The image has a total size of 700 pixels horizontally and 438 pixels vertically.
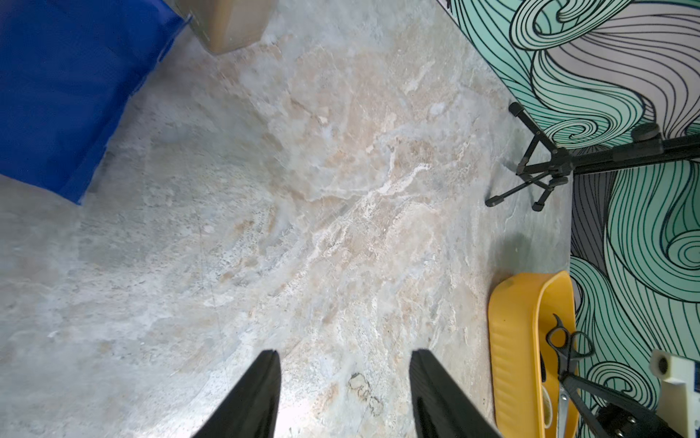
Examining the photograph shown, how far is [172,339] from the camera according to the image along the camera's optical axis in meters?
0.15

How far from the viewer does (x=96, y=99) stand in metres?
0.12

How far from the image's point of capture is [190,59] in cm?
15.5

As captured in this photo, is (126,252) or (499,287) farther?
(499,287)

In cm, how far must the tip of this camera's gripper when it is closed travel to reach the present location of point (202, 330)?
11.1

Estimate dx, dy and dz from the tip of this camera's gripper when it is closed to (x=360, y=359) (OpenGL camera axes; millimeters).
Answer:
(14, -68, -133)

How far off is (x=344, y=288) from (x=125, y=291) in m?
0.15

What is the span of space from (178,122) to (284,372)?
177 millimetres

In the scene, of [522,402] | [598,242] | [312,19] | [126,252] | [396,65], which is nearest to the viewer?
[126,252]

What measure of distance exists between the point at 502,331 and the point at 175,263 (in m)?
0.39

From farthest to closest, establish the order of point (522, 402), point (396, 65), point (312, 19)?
point (522, 402) → point (396, 65) → point (312, 19)

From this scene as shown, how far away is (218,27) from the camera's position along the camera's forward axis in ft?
0.45

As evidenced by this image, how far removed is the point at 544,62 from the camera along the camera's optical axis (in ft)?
1.37

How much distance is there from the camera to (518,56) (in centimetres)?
41.3

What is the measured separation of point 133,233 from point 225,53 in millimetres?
120

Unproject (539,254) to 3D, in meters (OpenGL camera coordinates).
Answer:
(0.387, -0.059, -0.490)

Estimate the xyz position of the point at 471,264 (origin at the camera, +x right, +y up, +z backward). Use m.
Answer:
(0.176, -0.053, -0.343)

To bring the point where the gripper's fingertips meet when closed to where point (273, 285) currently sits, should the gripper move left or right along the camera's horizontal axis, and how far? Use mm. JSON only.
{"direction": "left", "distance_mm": 53}

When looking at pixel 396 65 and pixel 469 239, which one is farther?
pixel 469 239

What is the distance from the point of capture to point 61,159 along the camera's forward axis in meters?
0.12

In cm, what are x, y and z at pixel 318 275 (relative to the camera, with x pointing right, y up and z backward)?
(-2.3, -4.1, -20.5)

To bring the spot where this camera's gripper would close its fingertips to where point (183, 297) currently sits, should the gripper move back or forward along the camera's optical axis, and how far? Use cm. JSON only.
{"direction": "forward", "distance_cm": 5.6}

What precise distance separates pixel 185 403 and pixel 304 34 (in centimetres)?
26.3

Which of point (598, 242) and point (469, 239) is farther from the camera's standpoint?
point (598, 242)

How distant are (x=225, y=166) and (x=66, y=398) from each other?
13.9 cm

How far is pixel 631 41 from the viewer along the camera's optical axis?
0.37 metres

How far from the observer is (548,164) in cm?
37.5
